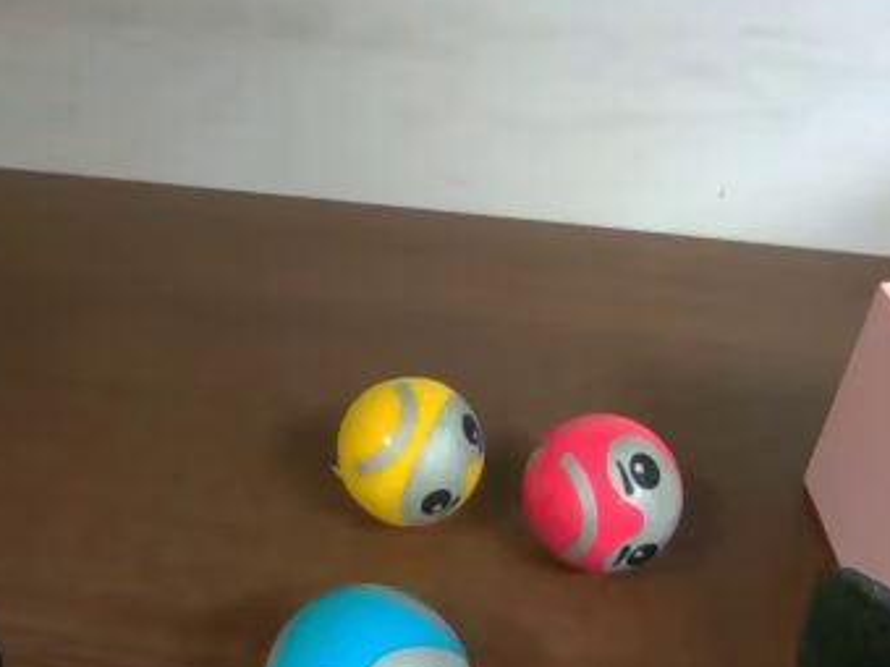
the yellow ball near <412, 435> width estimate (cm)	5.6
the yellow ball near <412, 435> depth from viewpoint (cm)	32.1
